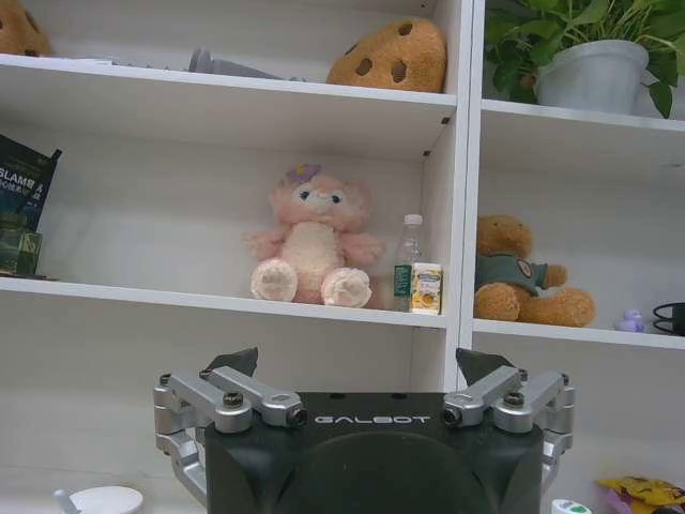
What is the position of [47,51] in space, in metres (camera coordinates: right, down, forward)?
(-0.579, -0.415, 0.824)

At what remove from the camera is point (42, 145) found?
0.866m

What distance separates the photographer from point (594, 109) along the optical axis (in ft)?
2.252

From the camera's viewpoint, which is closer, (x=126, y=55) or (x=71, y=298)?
(x=71, y=298)

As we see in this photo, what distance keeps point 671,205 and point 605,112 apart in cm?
39.6

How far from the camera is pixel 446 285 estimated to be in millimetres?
624

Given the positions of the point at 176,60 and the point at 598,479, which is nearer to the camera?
the point at 598,479

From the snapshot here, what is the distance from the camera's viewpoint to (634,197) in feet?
2.934

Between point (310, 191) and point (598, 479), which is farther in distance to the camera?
point (598, 479)

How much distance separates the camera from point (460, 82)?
2.151 ft

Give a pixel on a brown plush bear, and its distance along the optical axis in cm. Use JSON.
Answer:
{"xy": [521, 274], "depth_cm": 73.7}

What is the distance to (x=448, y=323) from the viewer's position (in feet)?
1.982

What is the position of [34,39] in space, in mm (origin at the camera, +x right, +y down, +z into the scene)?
(-593, -432, 809)

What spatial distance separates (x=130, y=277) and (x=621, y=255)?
1.022 meters

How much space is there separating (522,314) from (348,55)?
23.43 inches

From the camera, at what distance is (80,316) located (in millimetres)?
820

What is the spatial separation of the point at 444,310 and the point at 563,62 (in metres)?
0.482

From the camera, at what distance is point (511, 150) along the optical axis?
782 millimetres

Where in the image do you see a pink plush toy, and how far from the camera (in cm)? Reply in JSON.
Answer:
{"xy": [308, 241], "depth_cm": 72.0}
